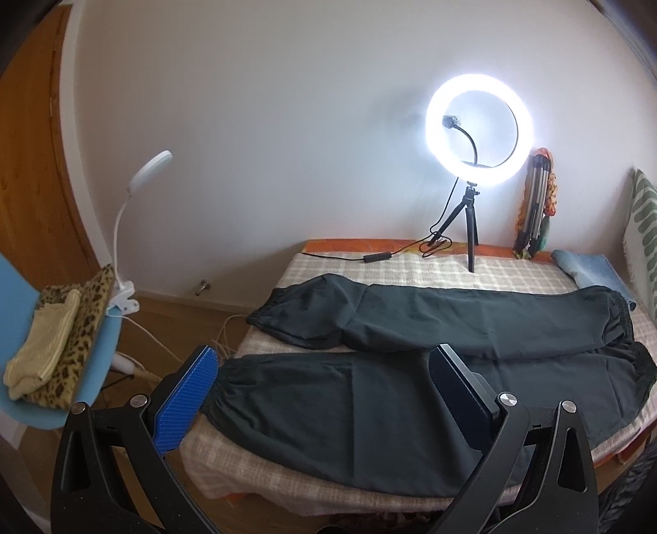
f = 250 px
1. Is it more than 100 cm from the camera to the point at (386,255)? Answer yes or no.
No.
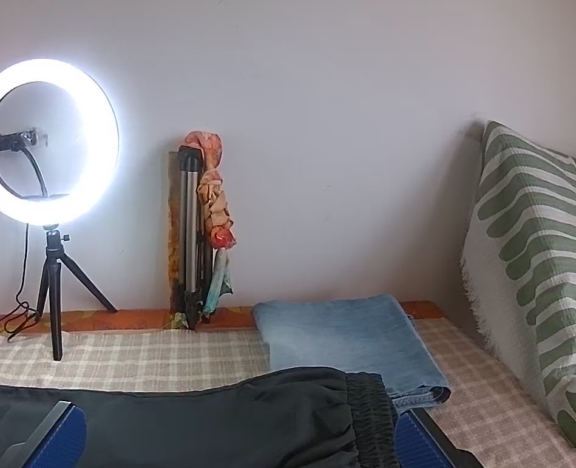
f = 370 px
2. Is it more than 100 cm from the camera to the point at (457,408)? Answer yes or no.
No.
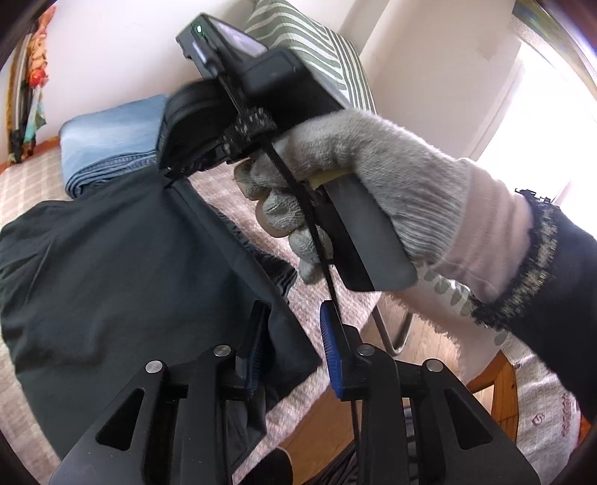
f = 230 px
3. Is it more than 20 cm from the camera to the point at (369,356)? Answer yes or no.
No.
